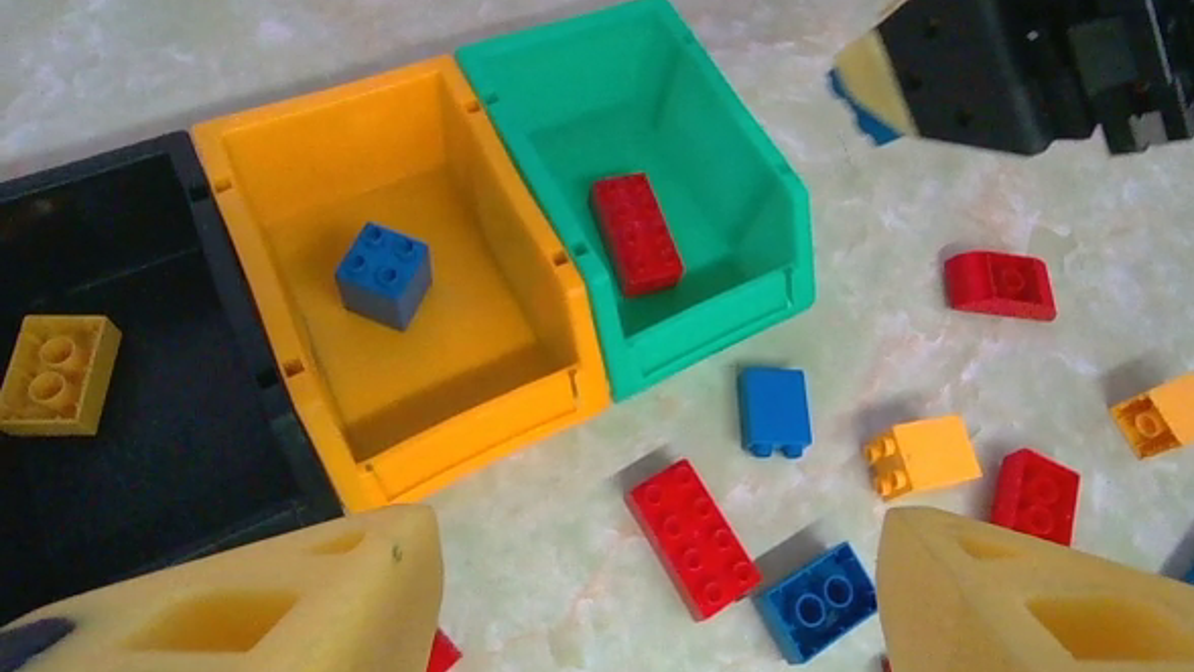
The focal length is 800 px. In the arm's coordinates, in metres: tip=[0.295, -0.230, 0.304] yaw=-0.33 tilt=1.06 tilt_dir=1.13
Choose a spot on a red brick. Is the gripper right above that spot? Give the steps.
Red brick: at (638, 234)
Spot straight below the gripper: (530, 655)
Offset right in the picture ≈ 0.037 m
Offset up in the picture ≈ 0.198 m
Picture right, in the arm's axes = (cos(yaw), sin(yaw)) = (cos(-0.33), sin(-0.33)) = (0.946, -0.324)
Picture up, in the arm's axes = (-sin(yaw), cos(yaw)) = (0.324, 0.946)
Move = offset right × picture right + offset up × picture up = 0.037 × (0.946, -0.324) + 0.198 × (0.324, 0.946) = (0.099, 0.175) m
Goal = tip + move = (0.295, -0.230) + (0.099, 0.175) = (0.394, -0.055) m
Distance to move = √(0.099² + 0.175²) = 0.201 m
Lined up (within 0.02 m)? 0.201 ≥ 0.02, so no
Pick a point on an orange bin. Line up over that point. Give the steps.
Orange bin: at (488, 348)
Spot straight below the gripper: (530, 655)
Offset right in the picture ≈ -0.034 m
Offset up in the picture ≈ 0.135 m
Picture right, in the arm's axes = (cos(yaw), sin(yaw)) = (cos(-0.33), sin(-0.33)) = (0.946, -0.324)
Picture up, in the arm's axes = (-sin(yaw), cos(yaw)) = (0.324, 0.946)
Move = offset right × picture right + offset up × picture up = -0.034 × (0.946, -0.324) + 0.135 × (0.324, 0.946) = (0.012, 0.139) m
Goal = tip + move = (0.295, -0.230) + (0.012, 0.139) = (0.307, -0.091) m
Distance to move = √(0.012² + 0.139²) = 0.140 m
Already lined up (within 0.02 m)? 0.140 ≥ 0.02, so no
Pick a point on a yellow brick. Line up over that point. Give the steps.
Yellow brick: at (57, 372)
Spot straight below the gripper: (530, 655)
Offset right in the picture ≈ -0.210 m
Offset up in the picture ≈ 0.097 m
Picture right, in the arm's axes = (cos(yaw), sin(yaw)) = (cos(-0.33), sin(-0.33)) = (0.946, -0.324)
Picture up, in the arm's axes = (-sin(yaw), cos(yaw)) = (0.324, 0.946)
Move = offset right × picture right + offset up × picture up = -0.210 × (0.946, -0.324) + 0.097 × (0.324, 0.946) = (-0.167, 0.160) m
Goal = tip + move = (0.295, -0.230) + (-0.167, 0.160) = (0.128, -0.070) m
Distance to move = √((-0.167)² + 0.160²) = 0.231 m
Already lined up (within 0.02 m)? 0.231 ≥ 0.02, so no
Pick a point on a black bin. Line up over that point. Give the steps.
Black bin: at (163, 469)
Spot straight below the gripper: (530, 655)
Offset right in the picture ≈ -0.165 m
Offset up in the picture ≈ 0.066 m
Picture right, in the arm's axes = (cos(yaw), sin(yaw)) = (cos(-0.33), sin(-0.33)) = (0.946, -0.324)
Picture up, in the arm's axes = (-sin(yaw), cos(yaw)) = (0.324, 0.946)
Move = offset right × picture right + offset up × picture up = -0.165 × (0.946, -0.324) + 0.066 × (0.324, 0.946) = (-0.135, 0.116) m
Goal = tip + move = (0.295, -0.230) + (-0.135, 0.116) = (0.160, -0.114) m
Distance to move = √((-0.135)² + 0.116²) = 0.178 m
Already lined up (within 0.02 m)? 0.178 ≥ 0.02, so no
